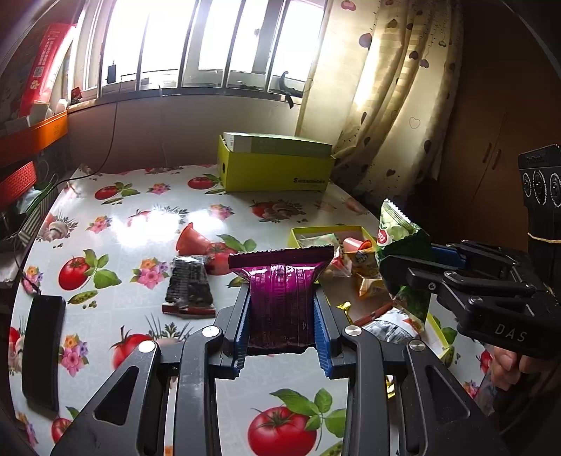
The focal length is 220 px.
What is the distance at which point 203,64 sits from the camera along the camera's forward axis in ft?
1.66

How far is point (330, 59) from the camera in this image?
1.544 ft

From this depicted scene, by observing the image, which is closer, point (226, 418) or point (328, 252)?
point (328, 252)

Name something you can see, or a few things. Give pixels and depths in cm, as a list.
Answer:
- purple packet [281, 298]: 10.4 cm

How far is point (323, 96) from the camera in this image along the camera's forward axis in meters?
0.55

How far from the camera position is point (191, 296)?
9.44 inches

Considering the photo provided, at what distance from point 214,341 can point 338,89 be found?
2.286ft

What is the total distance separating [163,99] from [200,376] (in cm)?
70.3

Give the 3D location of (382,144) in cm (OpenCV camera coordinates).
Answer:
(43.4, -38.4, 77.4)

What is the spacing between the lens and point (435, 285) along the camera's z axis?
0.325 ft

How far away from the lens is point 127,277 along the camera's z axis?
0.800 ft

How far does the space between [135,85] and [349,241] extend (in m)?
0.73

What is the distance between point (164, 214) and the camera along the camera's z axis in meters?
0.37

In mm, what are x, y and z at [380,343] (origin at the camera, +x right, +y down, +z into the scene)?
(41, 43, 72)

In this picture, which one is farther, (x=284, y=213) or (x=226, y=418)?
(x=284, y=213)

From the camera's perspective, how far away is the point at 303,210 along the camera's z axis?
46.7 cm

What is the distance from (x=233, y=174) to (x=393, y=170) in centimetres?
74.7

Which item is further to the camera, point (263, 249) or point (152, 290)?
point (263, 249)
